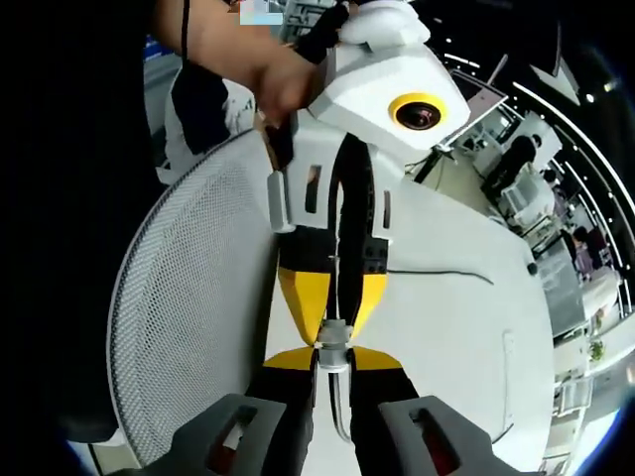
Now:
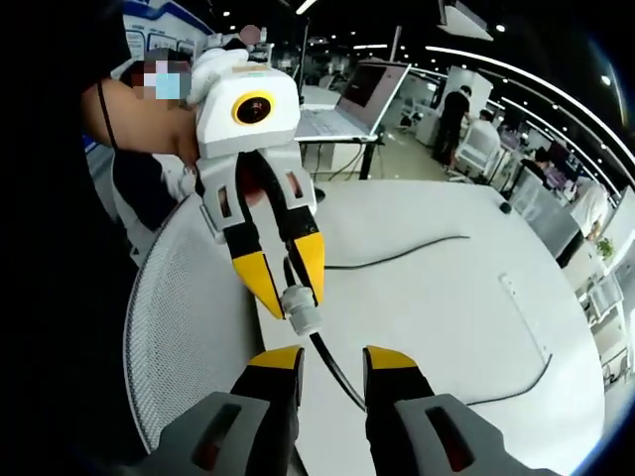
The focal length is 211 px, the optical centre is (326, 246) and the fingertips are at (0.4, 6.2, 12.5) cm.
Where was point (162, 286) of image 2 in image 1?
[187, 216]
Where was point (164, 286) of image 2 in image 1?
[189, 217]
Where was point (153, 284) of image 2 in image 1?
[177, 211]
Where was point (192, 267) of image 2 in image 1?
[228, 203]
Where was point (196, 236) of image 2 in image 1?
[242, 175]
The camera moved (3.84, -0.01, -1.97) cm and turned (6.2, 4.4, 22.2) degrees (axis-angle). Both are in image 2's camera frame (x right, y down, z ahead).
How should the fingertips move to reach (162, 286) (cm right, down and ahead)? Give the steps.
Same point in image 1: (187, 216)
Lens distortion: too large to triangulate
Estimated depth ≈ 19.0 cm
Right of the camera ≈ -19.4 cm
Down from the camera ≈ 4.7 cm
Offset = (right, down, depth) − fingertips = (-19.4, 4.7, 19.0) − (0.4, 6.2, 12.5) = (-19.8, -1.5, 6.5) cm
Would closing now pinch that exact spot? no
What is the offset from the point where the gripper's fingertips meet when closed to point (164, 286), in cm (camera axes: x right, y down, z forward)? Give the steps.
Same point in image 1: (189, 217)
Lens distortion: too large to triangulate
Estimated depth ≈ 19.3 cm
Right of the camera ≈ -19.3 cm
Down from the camera ≈ 4.7 cm
Offset = (right, down, depth) − fingertips = (-19.3, 4.7, 19.3) − (0.4, 6.2, 12.5) = (-19.7, -1.5, 6.8) cm
Would closing now pinch that exact spot? no
